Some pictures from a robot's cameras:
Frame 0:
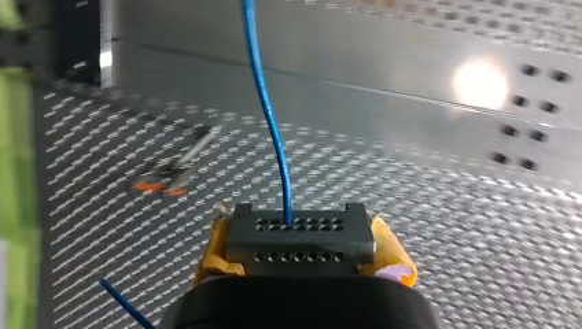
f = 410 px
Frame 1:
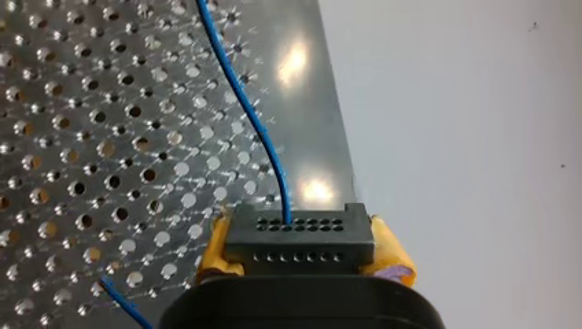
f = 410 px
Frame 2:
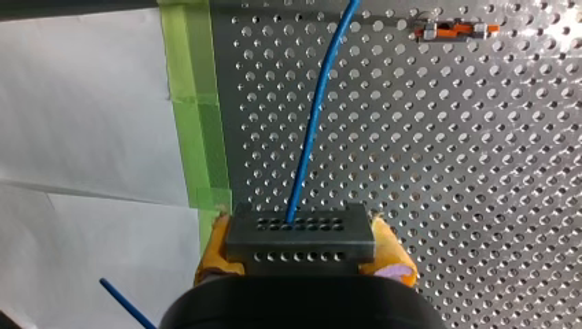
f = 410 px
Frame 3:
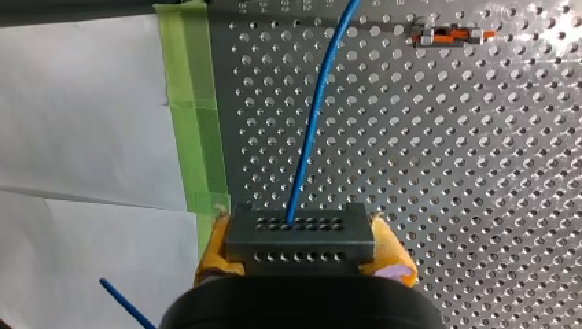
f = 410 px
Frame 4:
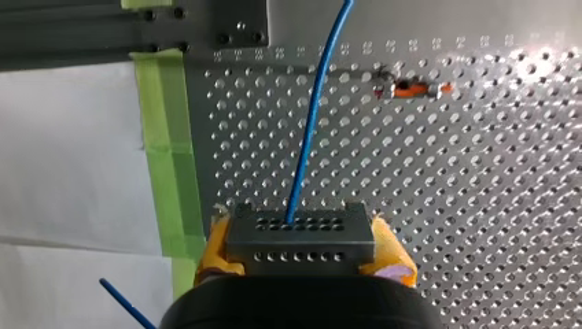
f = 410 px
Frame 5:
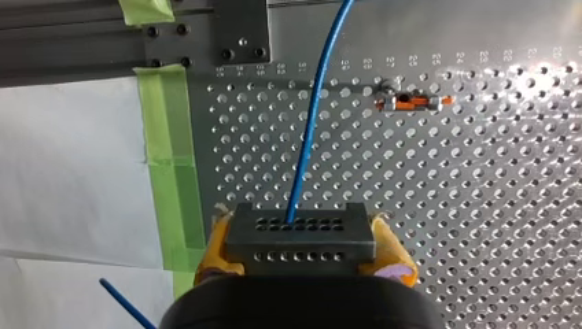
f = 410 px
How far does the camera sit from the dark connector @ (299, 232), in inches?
4.6
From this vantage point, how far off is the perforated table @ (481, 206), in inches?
15.5
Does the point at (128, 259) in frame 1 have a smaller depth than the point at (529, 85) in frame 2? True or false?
true
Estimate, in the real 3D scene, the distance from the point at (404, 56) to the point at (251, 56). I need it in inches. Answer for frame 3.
5.5
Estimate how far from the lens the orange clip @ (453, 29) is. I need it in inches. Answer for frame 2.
8.3
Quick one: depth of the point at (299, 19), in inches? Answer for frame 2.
14.7
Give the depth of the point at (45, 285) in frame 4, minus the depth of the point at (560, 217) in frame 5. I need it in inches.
4.4
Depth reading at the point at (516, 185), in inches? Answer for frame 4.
15.3
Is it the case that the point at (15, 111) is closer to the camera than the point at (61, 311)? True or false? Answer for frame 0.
true
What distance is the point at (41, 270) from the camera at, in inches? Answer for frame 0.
20.3
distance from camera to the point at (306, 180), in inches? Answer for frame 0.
17.9
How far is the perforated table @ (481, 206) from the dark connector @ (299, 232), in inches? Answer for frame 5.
12.9
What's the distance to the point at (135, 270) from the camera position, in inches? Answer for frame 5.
18.2
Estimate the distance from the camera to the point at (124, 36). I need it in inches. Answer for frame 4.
15.8
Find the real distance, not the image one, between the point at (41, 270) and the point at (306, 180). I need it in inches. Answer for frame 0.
13.9
